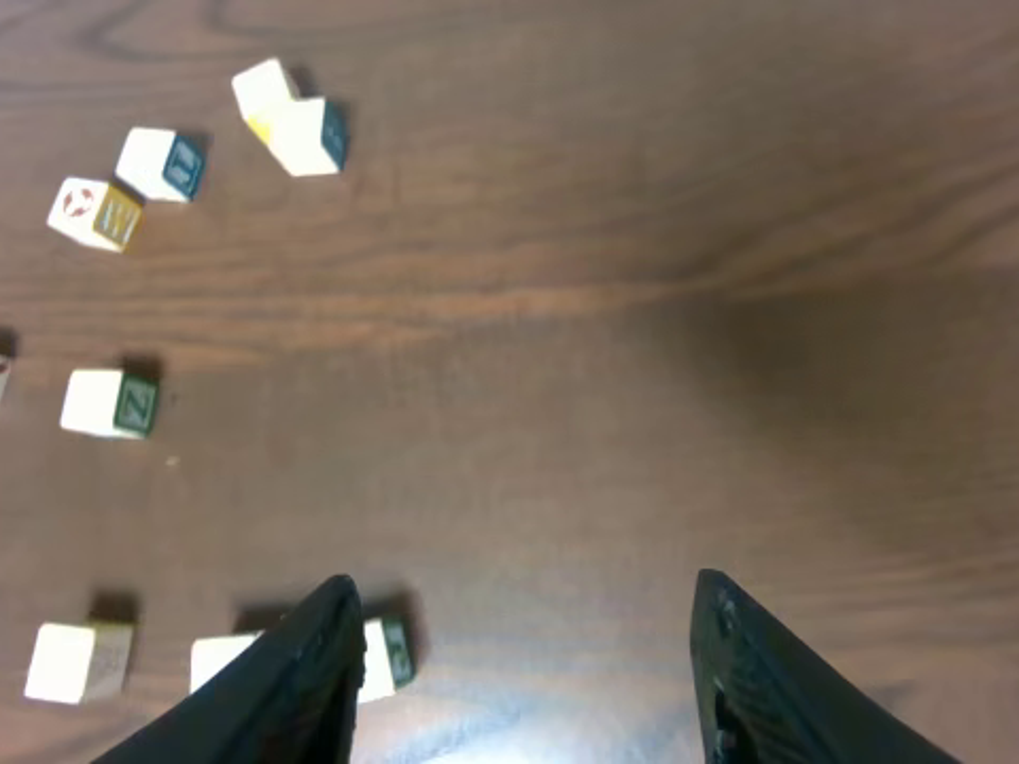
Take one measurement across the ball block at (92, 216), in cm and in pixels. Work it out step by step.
Physical span ≈ 4.0 cm
Edge pixels: (80, 243), (110, 182)
Span in pixels = √((110 − 80)² + (243 − 182)²) = 68 px
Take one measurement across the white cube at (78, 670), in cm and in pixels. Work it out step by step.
Physical span ≈ 3.4 cm
Edge pixels: (78, 627), (78, 703)
Span in pixels = 703 − 627 = 76 px
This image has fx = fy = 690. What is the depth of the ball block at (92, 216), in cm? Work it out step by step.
Distance from the camera = focal length × physical span ÷ span in pixels = 690 × 4.0 ÷ 68 = 40.6 cm
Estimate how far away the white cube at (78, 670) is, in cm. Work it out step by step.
Distance from the camera = focal length × physical span ÷ span in pixels = 690 × 3.4 ÷ 76 = 30.9 cm
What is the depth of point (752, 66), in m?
0.373
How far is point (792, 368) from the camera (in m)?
0.328
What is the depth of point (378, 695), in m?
0.294
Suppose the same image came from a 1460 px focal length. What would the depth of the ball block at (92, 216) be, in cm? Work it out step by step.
Distance from the camera = focal length × physical span ÷ span in pixels = 1460 × 4.0 ÷ 68 = 85.9 cm
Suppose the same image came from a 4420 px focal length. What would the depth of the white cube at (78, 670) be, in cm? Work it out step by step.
Distance from the camera = focal length × physical span ÷ span in pixels = 4420 × 3.4 ÷ 76 = 197.7 cm
